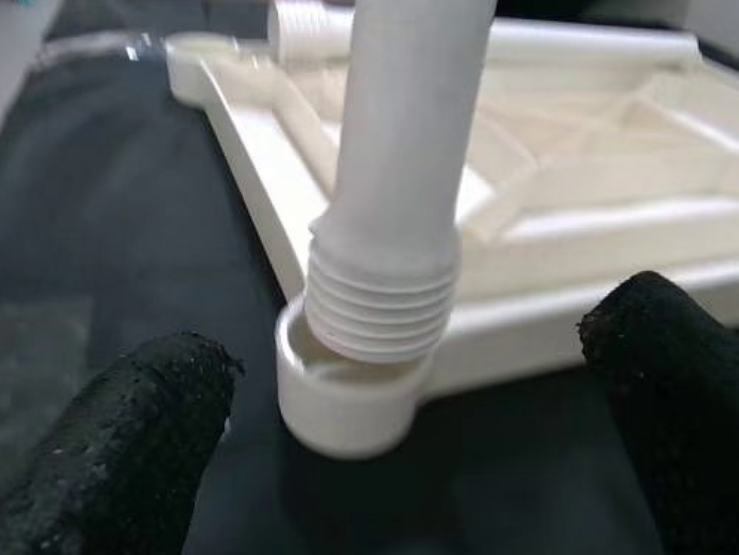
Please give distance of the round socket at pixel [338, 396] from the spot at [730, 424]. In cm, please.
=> About 13.3 centimetres
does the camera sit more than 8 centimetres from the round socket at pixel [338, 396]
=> Yes
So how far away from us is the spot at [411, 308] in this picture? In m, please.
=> About 0.157 metres
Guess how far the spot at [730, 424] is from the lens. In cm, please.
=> About 6.6 centimetres
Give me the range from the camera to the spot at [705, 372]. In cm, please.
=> About 7.2 centimetres
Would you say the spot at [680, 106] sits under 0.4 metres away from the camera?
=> No
